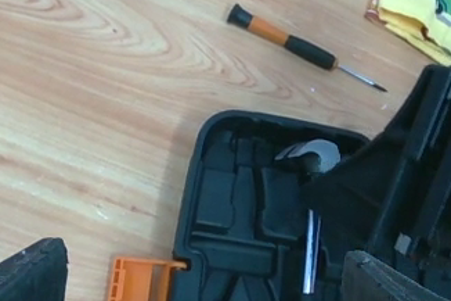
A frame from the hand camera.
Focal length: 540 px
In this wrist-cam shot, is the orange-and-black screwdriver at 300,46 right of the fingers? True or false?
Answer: true
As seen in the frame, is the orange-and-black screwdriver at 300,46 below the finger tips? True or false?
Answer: False.
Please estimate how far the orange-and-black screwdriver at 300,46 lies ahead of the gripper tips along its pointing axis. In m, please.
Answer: About 0.282 m along the axis.
